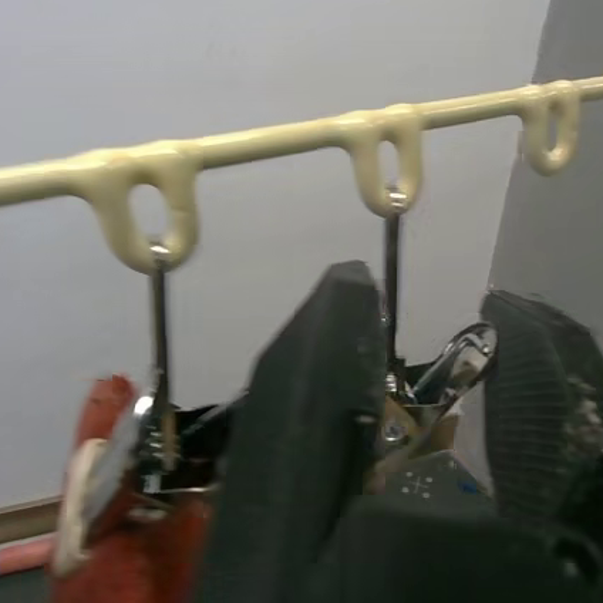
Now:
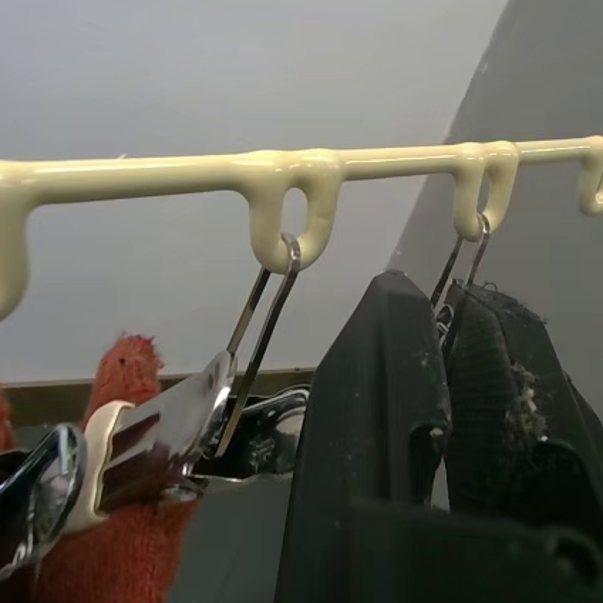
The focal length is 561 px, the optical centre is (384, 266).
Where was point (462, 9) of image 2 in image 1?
[509, 20]
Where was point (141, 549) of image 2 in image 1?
moved
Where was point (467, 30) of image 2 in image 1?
[518, 40]
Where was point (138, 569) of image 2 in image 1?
moved
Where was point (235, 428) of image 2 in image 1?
on the gripper
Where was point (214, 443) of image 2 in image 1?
on the gripper
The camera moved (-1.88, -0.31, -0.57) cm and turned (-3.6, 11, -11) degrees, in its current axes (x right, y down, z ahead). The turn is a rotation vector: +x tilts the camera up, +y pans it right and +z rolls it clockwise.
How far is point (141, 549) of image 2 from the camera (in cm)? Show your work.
Match in image 1: it moved, so can't triangulate
Depth by eye: about 13.3 cm
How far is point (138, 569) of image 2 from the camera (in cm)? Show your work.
Match in image 1: it moved, so can't triangulate
Depth by eye: about 13.0 cm
